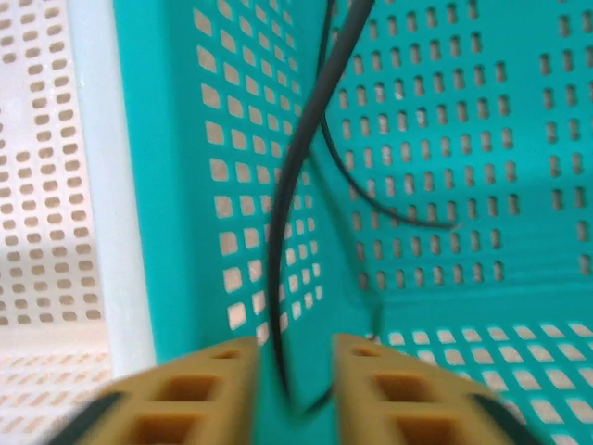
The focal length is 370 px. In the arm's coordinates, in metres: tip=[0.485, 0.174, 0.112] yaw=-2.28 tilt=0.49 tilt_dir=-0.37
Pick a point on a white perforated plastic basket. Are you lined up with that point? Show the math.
White perforated plastic basket: at (72, 294)
Spot straight below the gripper: (325, 294)
Error right in the picture ≈ -0.148 m
Error up in the picture ≈ -0.009 m
Picture right, in the arm's axes = (cos(yaw), sin(yaw)) = (cos(-2.28), sin(-2.28)) = (-0.651, -0.759)
Picture up, in the arm's axes = (-sin(yaw), cos(yaw)) = (0.759, -0.651)
Move = error right × picture right + error up × picture up = -0.148 × (-0.651, -0.759) + (-0.009) × (0.759, -0.651) = (0.090, 0.118) m
Target = tip + move = (0.485, 0.174) + (0.090, 0.118) = (0.575, 0.292) m
Length of the move = √(0.090² + 0.118²) = 0.148 m
Lined up (within 0.02 m)? 0.148 ≥ 0.02, so no
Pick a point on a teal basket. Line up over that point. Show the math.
Teal basket: at (460, 111)
Spot straight below the gripper: (325, 294)
Error right in the picture ≈ 0.060 m
Error up in the picture ≈ 0.084 m
Picture right, in the arm's axes = (cos(yaw), sin(yaw)) = (cos(-2.28), sin(-2.28)) = (-0.651, -0.759)
Picture up, in the arm's axes = (-sin(yaw), cos(yaw)) = (0.759, -0.651)
Move = error right × picture right + error up × picture up = 0.060 × (-0.651, -0.759) + 0.084 × (0.759, -0.651) = (0.025, -0.100) m
Target = tip + move = (0.485, 0.174) + (0.025, -0.100) = (0.510, 0.074) m
Length of the move = √(0.025² + (-0.100)²) = 0.103 m
Already lined up (within 0.02 m)? 0.103 ≥ 0.02, so no
